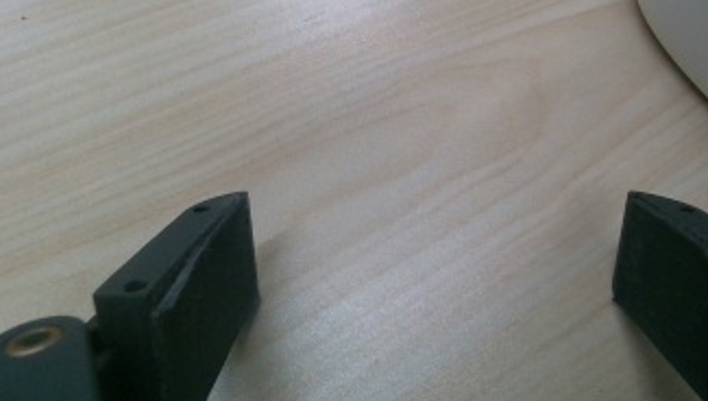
**depth from camera for the point at (704, 129)
(in centimeters) Return JSON.**
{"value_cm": 13.7}

**Please identify which of the point at (57, 62) and the point at (611, 297) is nearest the camera. Return JSON.**
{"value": "point at (611, 297)"}

**Of the point at (327, 212) and the point at (510, 389), which lies nearer to the camera? Return JSON.**
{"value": "point at (510, 389)"}

